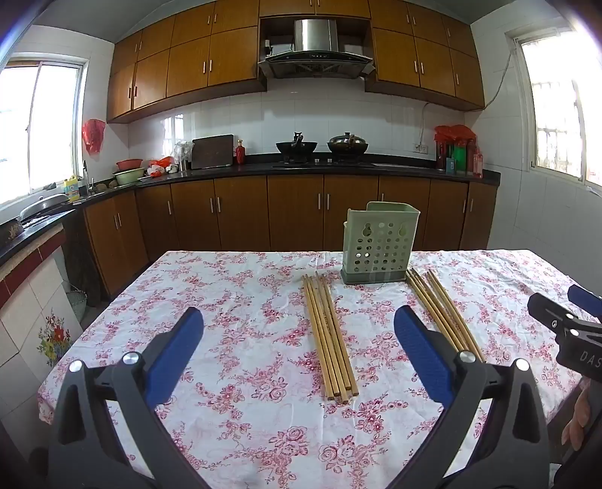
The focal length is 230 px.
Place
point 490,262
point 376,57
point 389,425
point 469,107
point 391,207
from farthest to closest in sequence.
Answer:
point 469,107, point 376,57, point 490,262, point 391,207, point 389,425

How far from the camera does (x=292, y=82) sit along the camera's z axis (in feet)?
5.578

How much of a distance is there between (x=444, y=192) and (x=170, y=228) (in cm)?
214.8

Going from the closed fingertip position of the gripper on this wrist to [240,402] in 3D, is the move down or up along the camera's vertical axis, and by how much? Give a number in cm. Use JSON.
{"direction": "down", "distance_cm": 13.3}

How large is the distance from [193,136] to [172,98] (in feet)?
1.584

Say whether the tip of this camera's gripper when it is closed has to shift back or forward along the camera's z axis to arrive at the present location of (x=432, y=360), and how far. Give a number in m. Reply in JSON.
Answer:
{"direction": "back", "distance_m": 0.058}

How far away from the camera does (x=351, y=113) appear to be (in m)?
1.788

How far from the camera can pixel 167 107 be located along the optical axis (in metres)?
1.685

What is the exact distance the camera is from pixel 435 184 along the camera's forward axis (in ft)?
4.738

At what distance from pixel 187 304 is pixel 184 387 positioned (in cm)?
17.7

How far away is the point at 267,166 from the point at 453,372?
1714mm

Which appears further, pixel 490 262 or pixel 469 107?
pixel 469 107

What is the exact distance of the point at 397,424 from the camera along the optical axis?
0.165 metres

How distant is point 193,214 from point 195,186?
0.686ft

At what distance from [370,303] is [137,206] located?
1.955m

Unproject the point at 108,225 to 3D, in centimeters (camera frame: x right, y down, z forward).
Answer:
(-137.3, -14.4, 124.0)

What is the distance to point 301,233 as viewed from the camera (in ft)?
5.323

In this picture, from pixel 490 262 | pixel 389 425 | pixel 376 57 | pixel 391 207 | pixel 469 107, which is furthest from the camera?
pixel 469 107

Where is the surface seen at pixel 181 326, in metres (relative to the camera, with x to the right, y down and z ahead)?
(-0.054, 0.037, 0.091)

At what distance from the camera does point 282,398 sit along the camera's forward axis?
20.8 cm

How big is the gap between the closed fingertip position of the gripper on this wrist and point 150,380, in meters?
0.090

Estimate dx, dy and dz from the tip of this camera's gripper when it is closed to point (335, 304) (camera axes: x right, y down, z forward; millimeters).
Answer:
(58, 61, 238)

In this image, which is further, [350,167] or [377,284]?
[350,167]

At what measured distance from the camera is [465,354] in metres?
0.066

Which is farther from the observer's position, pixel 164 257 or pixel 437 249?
pixel 437 249

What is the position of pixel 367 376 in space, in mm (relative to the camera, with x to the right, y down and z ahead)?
(79, 153, 232)

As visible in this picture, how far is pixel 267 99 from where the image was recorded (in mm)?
1768
